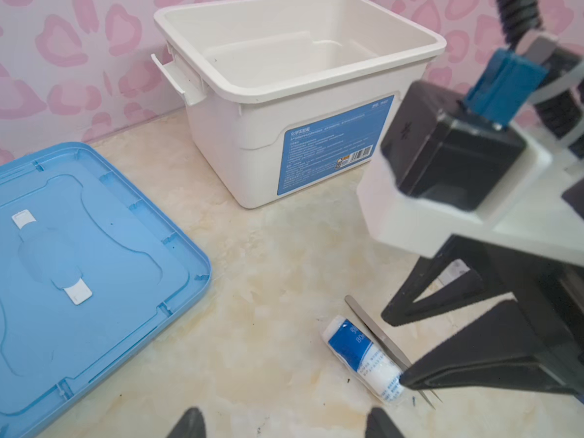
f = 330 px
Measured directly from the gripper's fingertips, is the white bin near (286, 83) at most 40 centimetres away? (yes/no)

Yes.

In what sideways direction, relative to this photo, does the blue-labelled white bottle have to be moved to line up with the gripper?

Left.

